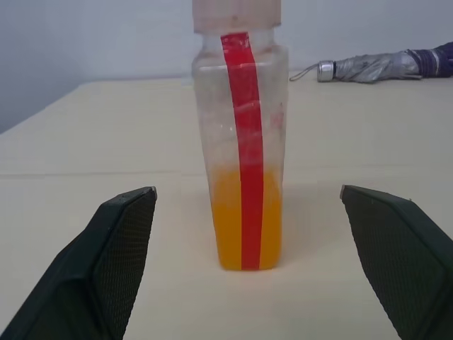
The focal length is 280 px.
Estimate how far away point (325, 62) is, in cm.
50.5
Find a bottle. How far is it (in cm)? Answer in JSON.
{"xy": [239, 66], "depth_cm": 11.8}
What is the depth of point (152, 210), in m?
0.100
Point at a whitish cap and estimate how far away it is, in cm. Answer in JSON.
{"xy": [221, 17], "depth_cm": 11.2}
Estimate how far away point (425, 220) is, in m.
0.068
